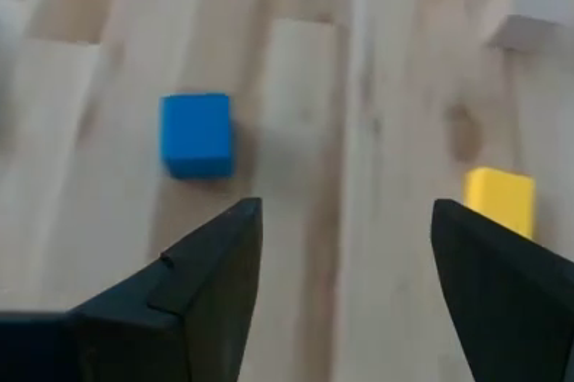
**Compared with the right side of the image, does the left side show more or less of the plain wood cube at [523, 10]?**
less

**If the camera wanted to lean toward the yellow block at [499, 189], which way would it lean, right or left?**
right

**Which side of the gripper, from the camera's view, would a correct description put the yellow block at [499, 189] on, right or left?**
right

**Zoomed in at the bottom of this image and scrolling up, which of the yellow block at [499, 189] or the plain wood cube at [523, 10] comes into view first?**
the yellow block

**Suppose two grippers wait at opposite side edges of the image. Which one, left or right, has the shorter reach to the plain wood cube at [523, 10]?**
right

